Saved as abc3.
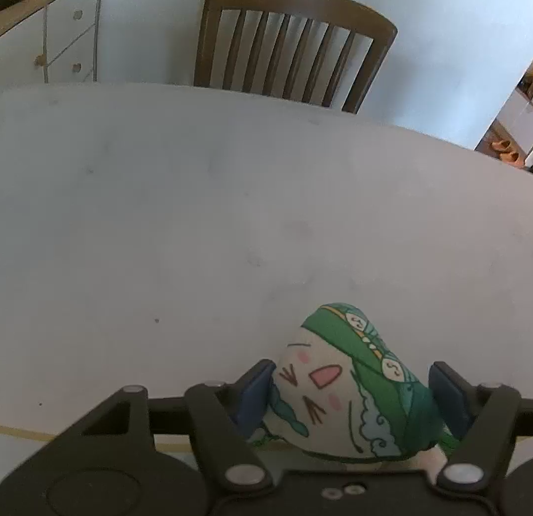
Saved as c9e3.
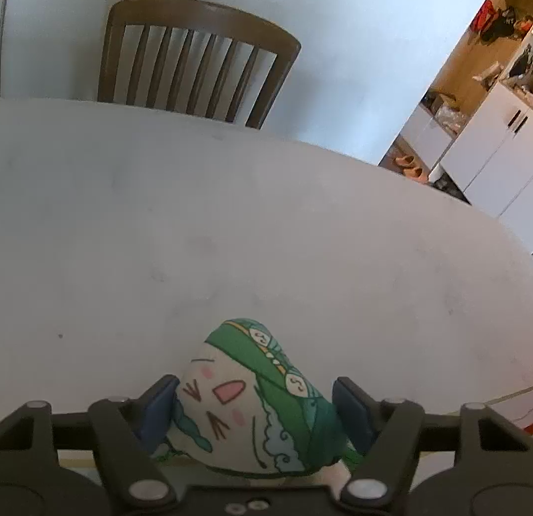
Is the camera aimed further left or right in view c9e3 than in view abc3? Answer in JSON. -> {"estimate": "right"}
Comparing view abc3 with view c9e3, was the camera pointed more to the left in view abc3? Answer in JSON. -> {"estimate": "yes"}
